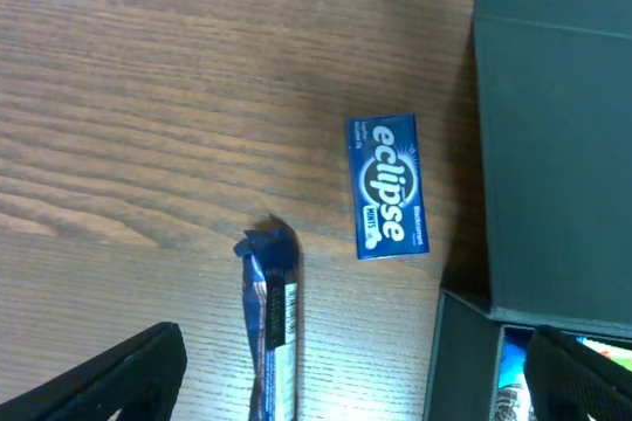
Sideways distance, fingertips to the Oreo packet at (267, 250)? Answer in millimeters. Best guess: 44 millimeters to the left.
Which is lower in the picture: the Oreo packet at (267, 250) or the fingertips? The fingertips are lower in the picture.
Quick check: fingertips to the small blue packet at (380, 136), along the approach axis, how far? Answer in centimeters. 13.0 centimeters in the pointing direction.
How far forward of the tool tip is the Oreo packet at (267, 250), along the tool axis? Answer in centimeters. Approx. 10.0 centimeters.
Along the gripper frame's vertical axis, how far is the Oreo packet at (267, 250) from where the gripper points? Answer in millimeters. You'd move 35 millimeters down.
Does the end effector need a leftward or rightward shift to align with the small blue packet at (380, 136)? Looks like right.
